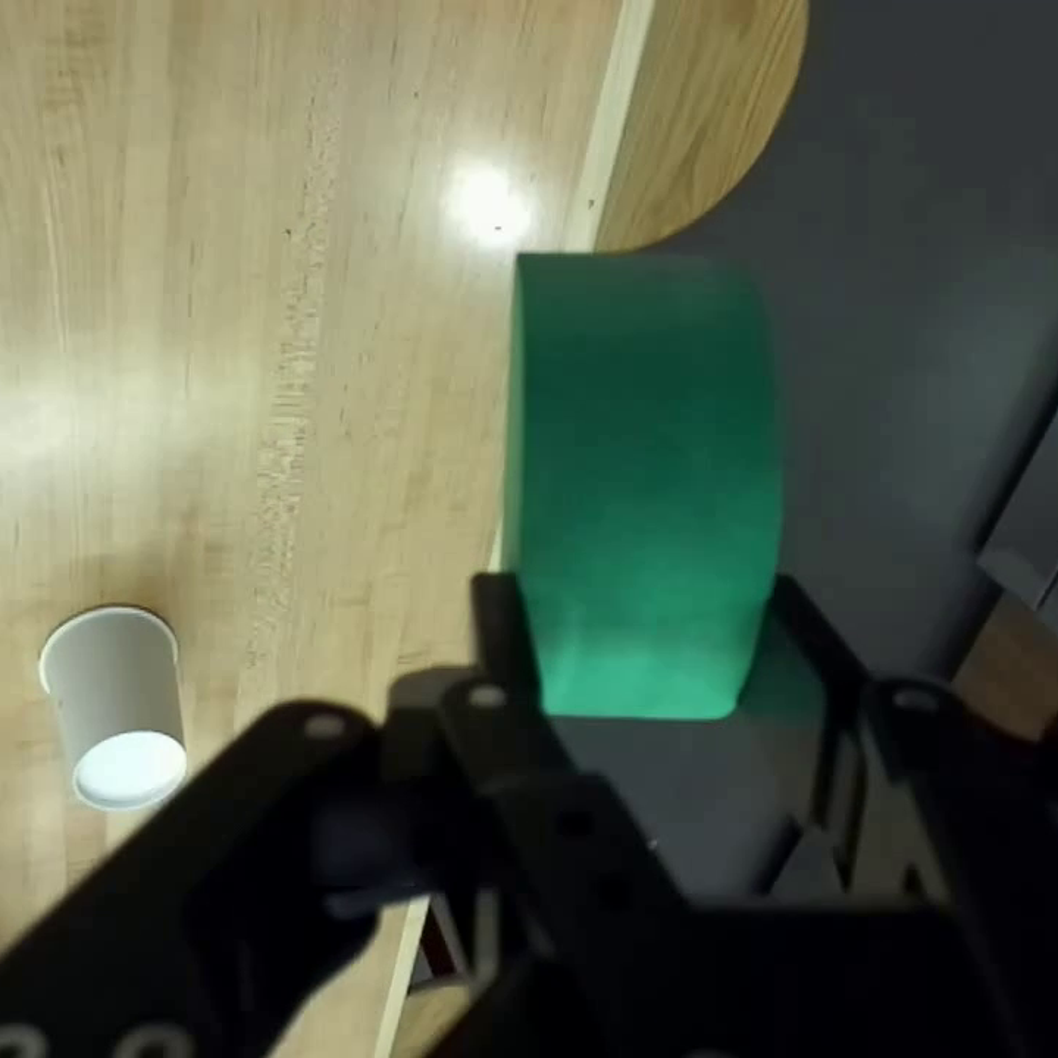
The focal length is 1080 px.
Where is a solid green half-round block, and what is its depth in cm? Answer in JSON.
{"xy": [644, 494], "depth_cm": 16.2}
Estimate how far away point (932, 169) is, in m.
2.151
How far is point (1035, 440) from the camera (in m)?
2.791
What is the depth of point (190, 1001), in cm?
8.3
